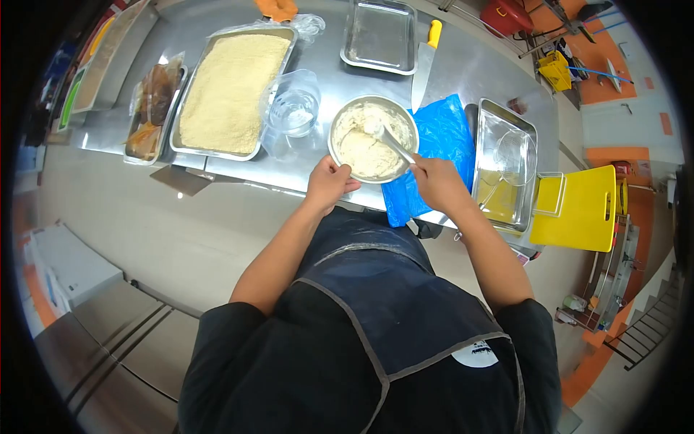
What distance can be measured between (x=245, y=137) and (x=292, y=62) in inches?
10.90

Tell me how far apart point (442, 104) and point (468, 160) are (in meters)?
0.17

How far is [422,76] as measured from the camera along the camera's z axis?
49.6 centimetres

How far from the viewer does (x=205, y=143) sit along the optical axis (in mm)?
436

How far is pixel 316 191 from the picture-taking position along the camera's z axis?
391 mm

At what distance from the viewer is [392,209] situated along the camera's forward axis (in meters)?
0.55

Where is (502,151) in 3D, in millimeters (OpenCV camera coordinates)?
(469, -216, 550)

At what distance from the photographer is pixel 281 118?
0.47 m

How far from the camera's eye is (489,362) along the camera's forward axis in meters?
0.16

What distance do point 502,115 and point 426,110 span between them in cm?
32.3

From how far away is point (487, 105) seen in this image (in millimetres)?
564

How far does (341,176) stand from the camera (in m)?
0.41

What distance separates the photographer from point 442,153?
0.53m

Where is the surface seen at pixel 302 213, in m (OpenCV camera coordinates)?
(-0.085, -0.012, 0.374)

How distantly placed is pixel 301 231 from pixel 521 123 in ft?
2.54

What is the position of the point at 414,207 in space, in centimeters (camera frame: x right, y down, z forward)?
(15.4, -3.3, 53.8)
